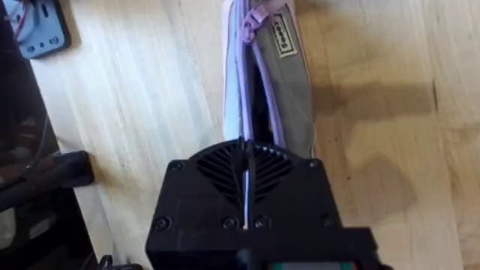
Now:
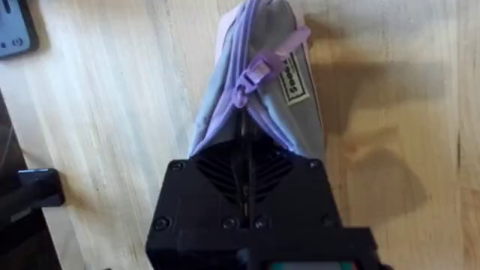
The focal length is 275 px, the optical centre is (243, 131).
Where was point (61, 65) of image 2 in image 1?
[90, 57]
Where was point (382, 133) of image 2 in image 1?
[368, 87]
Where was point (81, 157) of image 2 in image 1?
[108, 137]
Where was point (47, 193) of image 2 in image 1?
[78, 172]
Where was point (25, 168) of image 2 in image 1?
[59, 151]
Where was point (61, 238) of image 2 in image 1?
[91, 215]
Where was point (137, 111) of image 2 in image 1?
[156, 90]
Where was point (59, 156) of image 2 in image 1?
[89, 138]
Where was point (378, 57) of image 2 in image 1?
[358, 22]
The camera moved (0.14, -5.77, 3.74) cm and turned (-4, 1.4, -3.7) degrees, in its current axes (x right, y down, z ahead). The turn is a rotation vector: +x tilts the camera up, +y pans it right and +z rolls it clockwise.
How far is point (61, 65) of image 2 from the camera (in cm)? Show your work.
In image 1: (90, 57)
Lens distortion: small
Without the rotation = (90, 57) rotated by (4, -1.4, 3.7) degrees = (83, 24)
Disparity in y = 24 - 65 = -41 px
Pixels from centre = 24 - 131 = -107 px
Depth = (focal length * move down - pixels from centre * move ahead) / disparity = (275 * (-5.77) - (-107) * 3.74) / (-41) = (-1586.75 - (-400.18)) / (-41) = -1186.57 / (-41) = 28.9 cm
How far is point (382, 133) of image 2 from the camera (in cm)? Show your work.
In image 1: (368, 87)
Lens distortion: small
Without the rotation = (368, 87) rotated by (4, -1.4, 3.7) degrees = (365, 76)
Disparity in y = 76 - 133 = -57 px
Pixels from centre = 76 - 131 = -55 px
Depth = (focal length * move down - pixels from centre * move ahead) / disparity = (275 * (-5.77) - (-55) * 3.74) / (-57) = (-1586.75 - (-205.7)) / (-57) = -1381.05 / (-57) = 24.2 cm
